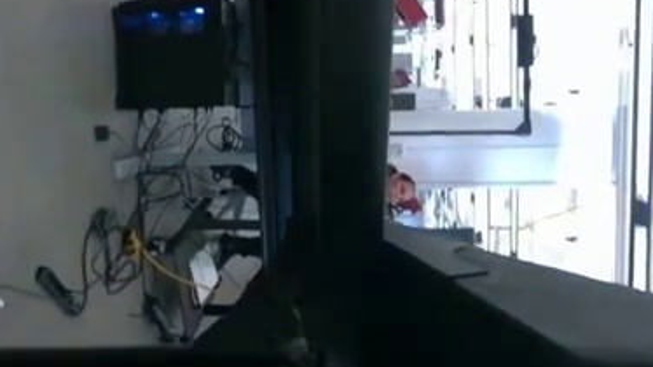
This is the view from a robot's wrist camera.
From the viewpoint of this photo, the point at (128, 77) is 232.0 cm away.
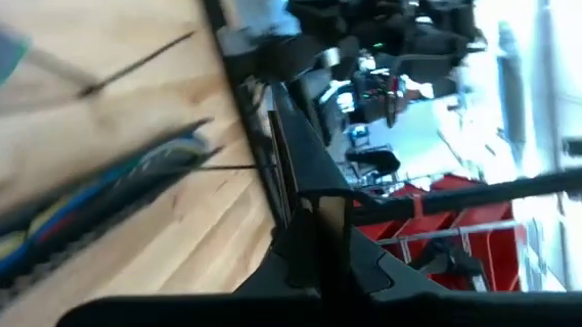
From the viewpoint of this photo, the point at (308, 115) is 102.2 cm away.
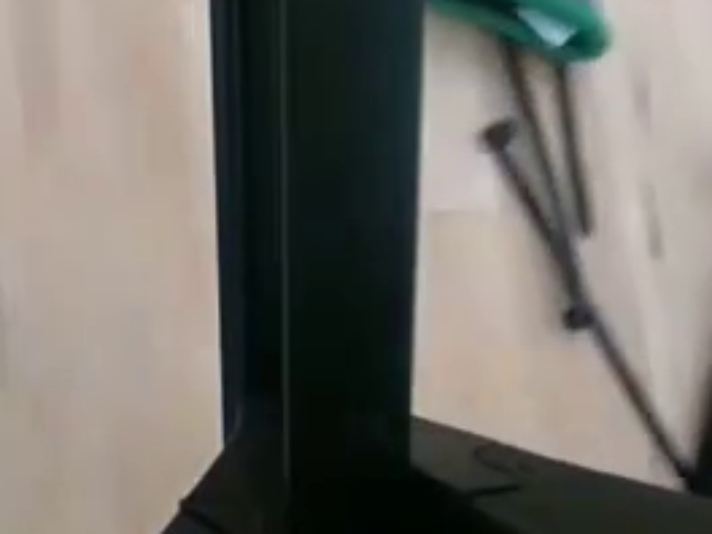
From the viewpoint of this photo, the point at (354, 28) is 6.6 cm away.
